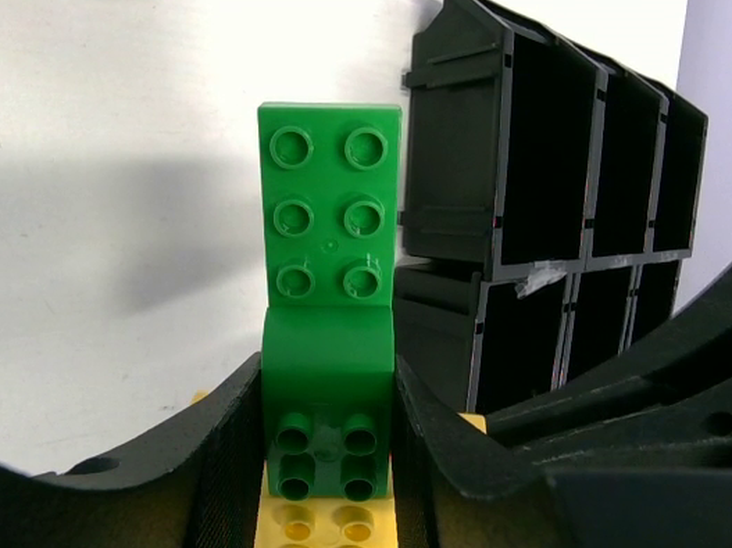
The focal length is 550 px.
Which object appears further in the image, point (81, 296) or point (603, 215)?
point (603, 215)

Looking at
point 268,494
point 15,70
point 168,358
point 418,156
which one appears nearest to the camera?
point 268,494

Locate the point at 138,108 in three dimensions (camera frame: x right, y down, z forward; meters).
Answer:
(-0.104, -0.076, 0.248)

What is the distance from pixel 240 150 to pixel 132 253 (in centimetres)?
7.8

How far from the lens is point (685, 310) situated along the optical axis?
17.0 cm

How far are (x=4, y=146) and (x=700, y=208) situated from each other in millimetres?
758

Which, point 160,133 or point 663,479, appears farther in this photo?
point 160,133

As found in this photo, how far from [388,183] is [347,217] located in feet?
0.04

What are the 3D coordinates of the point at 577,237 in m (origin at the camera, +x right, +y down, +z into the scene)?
(0.150, -0.025, 0.391)

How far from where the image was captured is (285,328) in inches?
5.07

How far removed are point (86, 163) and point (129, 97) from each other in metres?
0.04

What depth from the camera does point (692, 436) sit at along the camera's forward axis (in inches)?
5.79

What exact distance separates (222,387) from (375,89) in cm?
27.1

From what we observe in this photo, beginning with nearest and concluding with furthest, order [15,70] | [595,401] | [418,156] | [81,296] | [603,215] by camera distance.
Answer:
[595,401] < [15,70] < [81,296] < [418,156] < [603,215]

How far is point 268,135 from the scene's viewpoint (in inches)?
4.66

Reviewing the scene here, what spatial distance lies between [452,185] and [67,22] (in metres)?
0.22

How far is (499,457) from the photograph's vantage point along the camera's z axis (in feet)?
0.27

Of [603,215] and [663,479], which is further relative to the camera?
[603,215]

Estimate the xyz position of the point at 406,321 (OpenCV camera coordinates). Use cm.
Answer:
(2.7, 3.2, 36.8)

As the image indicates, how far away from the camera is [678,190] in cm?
55.3

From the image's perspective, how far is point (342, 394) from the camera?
127mm

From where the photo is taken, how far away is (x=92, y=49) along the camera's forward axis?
0.760 feet

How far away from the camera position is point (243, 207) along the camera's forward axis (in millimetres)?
293
